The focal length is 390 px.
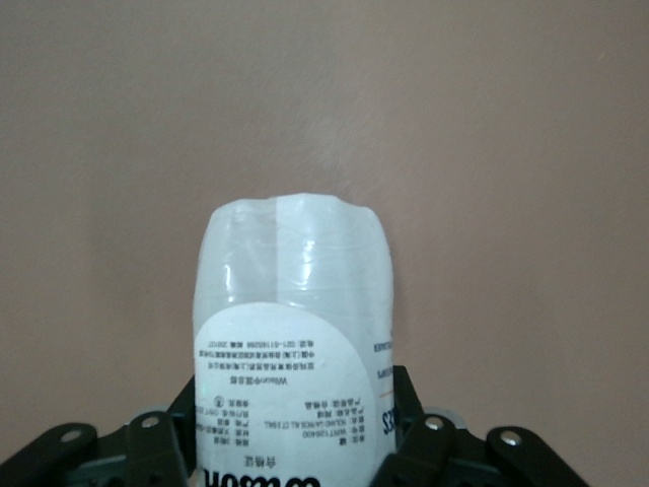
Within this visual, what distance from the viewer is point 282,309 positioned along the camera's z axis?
11.1cm

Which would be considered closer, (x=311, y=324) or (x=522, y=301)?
(x=311, y=324)

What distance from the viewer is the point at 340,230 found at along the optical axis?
0.12 meters

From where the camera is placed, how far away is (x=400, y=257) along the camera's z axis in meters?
0.20

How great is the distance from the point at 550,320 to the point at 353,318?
0.13m

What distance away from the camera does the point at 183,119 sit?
20.7cm

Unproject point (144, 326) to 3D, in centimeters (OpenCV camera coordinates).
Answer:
(-9.0, 3.8, 19.1)

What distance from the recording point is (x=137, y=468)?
0.283ft

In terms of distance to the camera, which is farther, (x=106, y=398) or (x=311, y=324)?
(x=106, y=398)

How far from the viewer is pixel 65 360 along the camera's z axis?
18.8 cm

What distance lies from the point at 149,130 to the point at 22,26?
92 mm

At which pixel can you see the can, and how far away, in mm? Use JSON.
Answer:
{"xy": [293, 303], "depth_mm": 111}

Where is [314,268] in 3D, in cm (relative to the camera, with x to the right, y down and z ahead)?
(-0.4, 0.6, 11.3)

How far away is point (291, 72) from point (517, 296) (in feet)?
0.55

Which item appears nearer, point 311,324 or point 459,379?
point 311,324

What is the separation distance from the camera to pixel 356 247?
12.1 centimetres

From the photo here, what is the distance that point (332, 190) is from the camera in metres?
0.20

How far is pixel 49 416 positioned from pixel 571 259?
268mm
